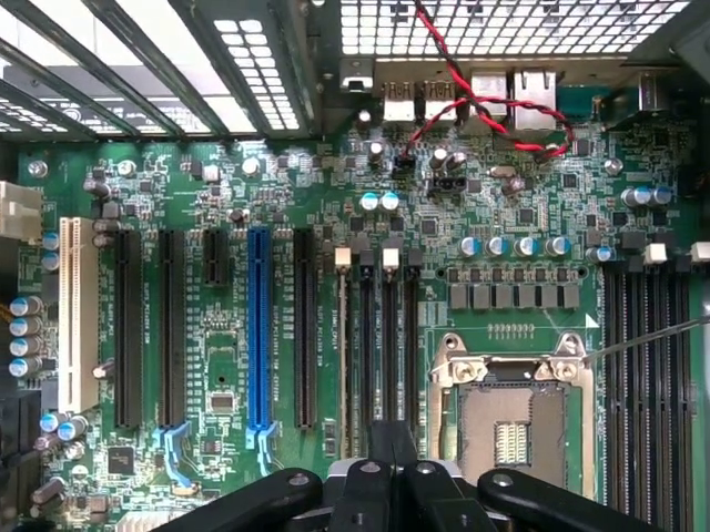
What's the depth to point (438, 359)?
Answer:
~203 mm
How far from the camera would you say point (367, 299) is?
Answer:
~202 mm
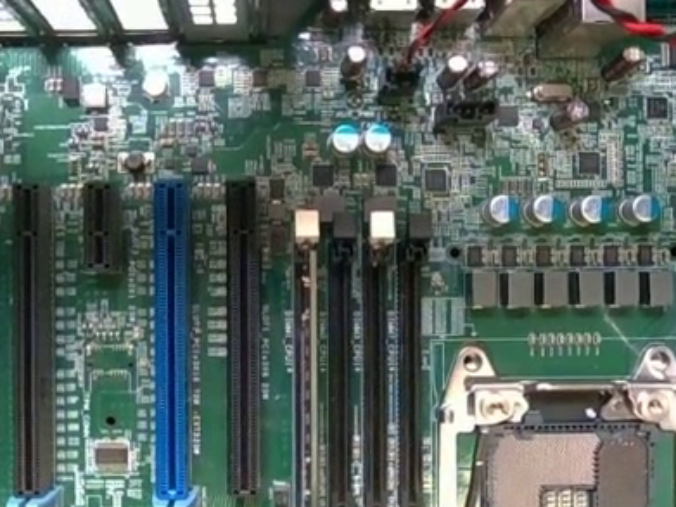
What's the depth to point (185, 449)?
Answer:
~192 mm
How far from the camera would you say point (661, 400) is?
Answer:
~206 mm
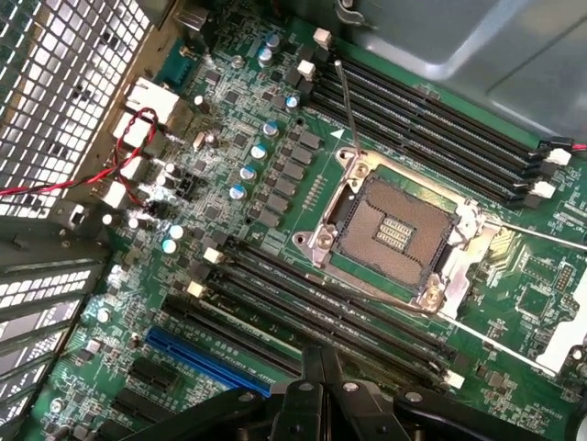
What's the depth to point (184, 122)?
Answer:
~209 mm
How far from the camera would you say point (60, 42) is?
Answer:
~136 mm
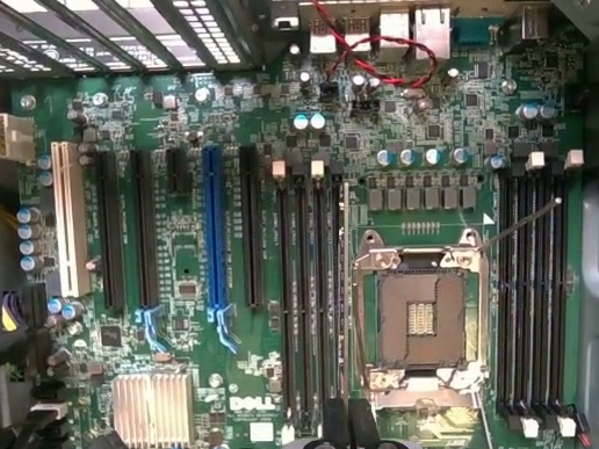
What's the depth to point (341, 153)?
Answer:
~259 mm
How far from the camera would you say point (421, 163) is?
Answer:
~257 mm
